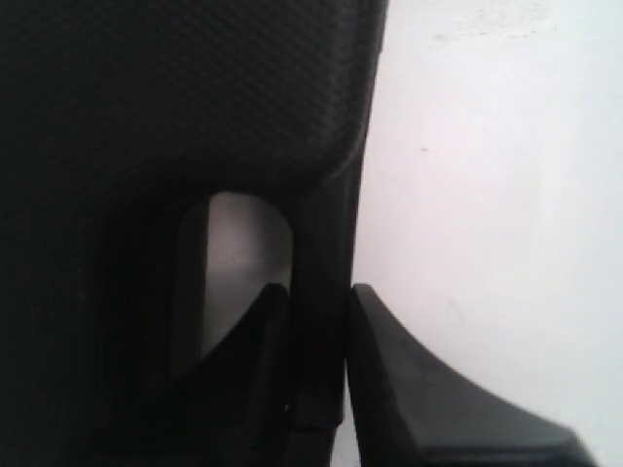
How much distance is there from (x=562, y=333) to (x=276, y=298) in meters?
0.10

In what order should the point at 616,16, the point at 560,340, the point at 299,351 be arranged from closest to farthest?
the point at 299,351 → the point at 616,16 → the point at 560,340

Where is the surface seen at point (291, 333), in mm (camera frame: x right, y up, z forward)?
(-4, -23, 91)

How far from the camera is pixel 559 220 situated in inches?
5.55

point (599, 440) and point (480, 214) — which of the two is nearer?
point (480, 214)

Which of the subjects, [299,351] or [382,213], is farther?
[382,213]

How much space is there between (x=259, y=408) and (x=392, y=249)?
0.279 ft

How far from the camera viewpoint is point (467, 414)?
6.1 cm

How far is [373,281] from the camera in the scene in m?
0.15

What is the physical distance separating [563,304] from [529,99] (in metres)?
0.06

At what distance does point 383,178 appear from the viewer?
138 mm

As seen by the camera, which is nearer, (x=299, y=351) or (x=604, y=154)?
(x=299, y=351)

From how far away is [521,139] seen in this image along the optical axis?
0.442 feet

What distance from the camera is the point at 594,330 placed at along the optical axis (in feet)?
0.49

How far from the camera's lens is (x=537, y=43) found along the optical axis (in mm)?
128

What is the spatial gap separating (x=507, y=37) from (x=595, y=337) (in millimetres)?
96

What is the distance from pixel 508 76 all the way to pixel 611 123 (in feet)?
0.11

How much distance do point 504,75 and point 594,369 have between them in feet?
0.32

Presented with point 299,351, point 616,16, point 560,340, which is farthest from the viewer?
point 560,340

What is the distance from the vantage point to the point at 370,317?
0.316 ft

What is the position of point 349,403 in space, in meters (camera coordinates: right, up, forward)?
(0.005, -0.026, 0.066)

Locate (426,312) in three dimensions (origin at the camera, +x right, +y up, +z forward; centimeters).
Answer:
(3.6, -3.1, 14.9)

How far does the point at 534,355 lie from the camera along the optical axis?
153 millimetres
